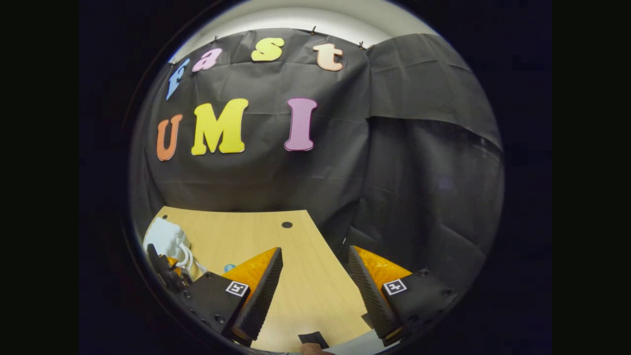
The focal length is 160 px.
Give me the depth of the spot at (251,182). Around 28.7 inches
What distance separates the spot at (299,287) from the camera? Around 14.3 inches
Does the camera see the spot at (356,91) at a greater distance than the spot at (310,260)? Yes
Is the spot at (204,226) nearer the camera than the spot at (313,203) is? Yes
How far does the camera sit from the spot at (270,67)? Around 23.5 inches
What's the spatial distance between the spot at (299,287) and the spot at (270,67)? Around 43.5 inches
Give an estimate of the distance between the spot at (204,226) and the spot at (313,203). Around 24.3 inches
